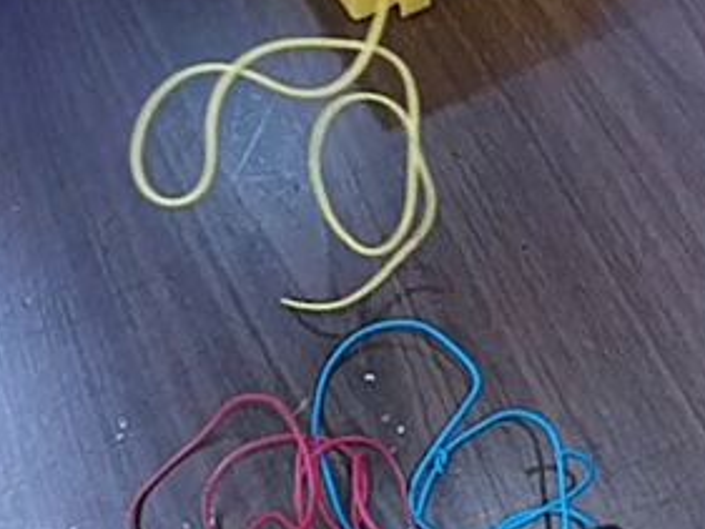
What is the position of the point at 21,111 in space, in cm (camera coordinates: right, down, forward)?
(-14.8, -6.6, 35.6)

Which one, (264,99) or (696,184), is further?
(264,99)

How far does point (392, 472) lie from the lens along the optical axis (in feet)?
0.940

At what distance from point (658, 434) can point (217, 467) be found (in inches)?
6.03

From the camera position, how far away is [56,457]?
11.58 inches

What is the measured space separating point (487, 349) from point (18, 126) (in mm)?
221

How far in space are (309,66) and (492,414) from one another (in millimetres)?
165

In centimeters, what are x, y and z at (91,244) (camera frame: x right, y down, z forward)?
(-10.3, -0.6, 32.8)

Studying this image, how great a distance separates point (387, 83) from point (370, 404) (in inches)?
5.32

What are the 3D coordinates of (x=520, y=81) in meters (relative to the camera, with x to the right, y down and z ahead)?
(0.070, -0.075, 0.344)

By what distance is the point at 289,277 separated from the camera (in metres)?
0.318

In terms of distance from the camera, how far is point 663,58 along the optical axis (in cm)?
34.5

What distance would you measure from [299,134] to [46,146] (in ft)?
0.363

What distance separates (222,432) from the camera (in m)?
0.295

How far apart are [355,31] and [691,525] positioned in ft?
0.794

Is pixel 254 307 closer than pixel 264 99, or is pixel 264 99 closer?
pixel 254 307

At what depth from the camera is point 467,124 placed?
1.109ft

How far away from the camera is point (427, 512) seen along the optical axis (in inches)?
11.05

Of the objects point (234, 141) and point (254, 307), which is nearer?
point (254, 307)

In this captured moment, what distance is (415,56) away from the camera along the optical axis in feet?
1.158

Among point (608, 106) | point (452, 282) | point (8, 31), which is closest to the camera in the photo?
point (452, 282)

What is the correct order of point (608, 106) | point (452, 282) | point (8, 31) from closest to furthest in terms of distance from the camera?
point (452, 282)
point (608, 106)
point (8, 31)

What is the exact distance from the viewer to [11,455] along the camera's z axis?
295mm
